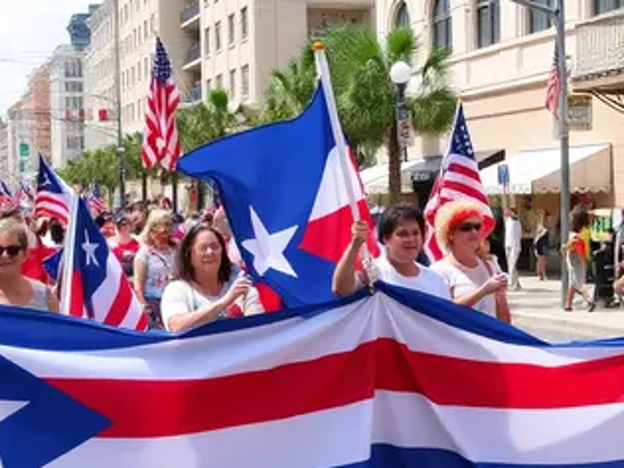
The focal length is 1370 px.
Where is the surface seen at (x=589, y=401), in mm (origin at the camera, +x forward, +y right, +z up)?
(6633, 1347, -815)

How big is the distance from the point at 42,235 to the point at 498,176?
46.7ft

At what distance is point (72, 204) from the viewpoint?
847 cm

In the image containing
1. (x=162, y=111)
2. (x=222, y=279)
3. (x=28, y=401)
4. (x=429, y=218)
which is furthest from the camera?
(x=162, y=111)

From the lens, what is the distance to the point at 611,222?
2679cm

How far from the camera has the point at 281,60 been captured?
201ft

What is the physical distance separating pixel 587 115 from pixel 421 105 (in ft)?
23.3

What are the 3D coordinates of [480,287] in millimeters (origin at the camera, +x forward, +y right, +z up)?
(7105, 878, -277)

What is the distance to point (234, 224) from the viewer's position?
6.83 metres

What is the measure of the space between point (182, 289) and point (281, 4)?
55296 mm

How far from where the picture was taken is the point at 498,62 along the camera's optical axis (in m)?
35.2

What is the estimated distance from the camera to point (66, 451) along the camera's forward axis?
6.09m

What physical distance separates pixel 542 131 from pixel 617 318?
12943 millimetres

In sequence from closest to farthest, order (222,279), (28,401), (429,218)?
(28,401) < (222,279) < (429,218)

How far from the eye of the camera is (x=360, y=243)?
6423mm

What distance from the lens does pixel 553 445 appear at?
6.59 m

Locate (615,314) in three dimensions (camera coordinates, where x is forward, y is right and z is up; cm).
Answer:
(2135, 473, -126)

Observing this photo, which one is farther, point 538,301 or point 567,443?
point 538,301

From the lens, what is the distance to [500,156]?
35.0 meters

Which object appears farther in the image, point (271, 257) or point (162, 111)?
point (162, 111)

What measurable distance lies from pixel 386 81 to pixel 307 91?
7454 mm

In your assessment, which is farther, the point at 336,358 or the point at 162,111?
the point at 162,111

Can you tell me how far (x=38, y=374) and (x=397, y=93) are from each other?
74.9 feet
